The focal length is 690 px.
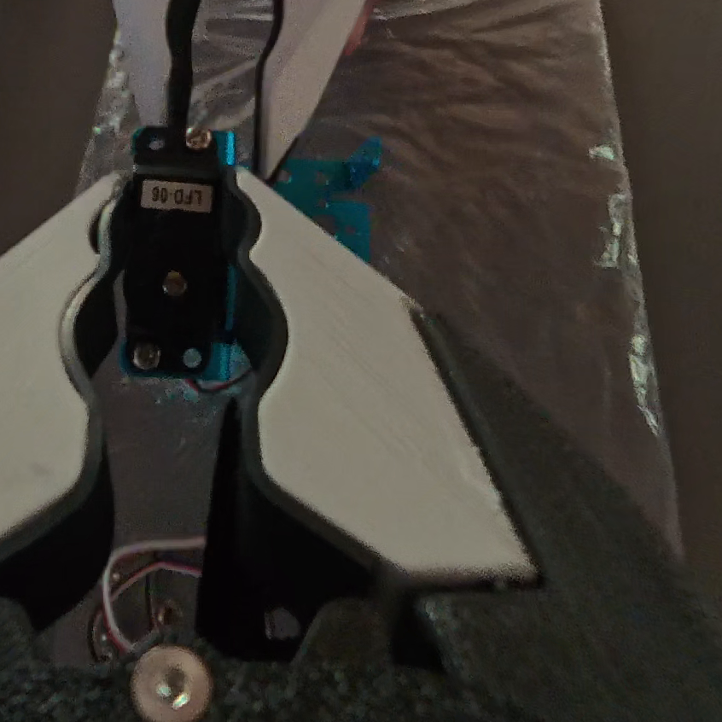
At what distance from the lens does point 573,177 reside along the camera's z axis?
227 mm

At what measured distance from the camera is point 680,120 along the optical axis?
0.23 m

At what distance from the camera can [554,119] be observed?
0.23 metres

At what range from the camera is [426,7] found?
253mm

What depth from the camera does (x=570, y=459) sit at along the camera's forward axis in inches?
3.34

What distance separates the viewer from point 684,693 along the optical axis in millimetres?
68

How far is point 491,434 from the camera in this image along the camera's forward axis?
85 mm
